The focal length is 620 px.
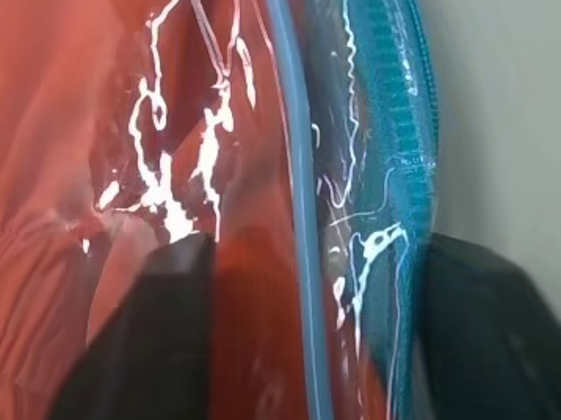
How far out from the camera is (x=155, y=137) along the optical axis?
109mm

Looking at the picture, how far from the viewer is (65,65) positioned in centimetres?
11.7

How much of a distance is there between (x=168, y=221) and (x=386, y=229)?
37 millimetres

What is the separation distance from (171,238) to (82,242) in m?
0.017

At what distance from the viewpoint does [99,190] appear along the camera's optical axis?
111 mm

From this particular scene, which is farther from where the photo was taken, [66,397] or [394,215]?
[394,215]

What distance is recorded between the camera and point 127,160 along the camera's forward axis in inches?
4.35

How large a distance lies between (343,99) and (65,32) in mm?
58

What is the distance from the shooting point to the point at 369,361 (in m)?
0.088

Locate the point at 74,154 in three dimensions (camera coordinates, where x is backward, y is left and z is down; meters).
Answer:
(-0.113, 0.039, -0.010)

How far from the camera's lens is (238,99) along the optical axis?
4.13 inches

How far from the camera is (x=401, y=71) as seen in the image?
0.103m

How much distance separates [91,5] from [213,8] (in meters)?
0.025

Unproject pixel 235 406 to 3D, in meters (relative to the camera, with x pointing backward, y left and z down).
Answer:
(-0.092, 0.007, 0.029)

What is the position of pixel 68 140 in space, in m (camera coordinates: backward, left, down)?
(-0.114, 0.040, -0.013)

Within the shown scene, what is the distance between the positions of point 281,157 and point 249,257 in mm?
17

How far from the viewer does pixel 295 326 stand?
0.302ft

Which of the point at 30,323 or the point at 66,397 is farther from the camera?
the point at 30,323

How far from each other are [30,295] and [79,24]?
5.2cm

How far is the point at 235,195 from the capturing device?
10.2cm
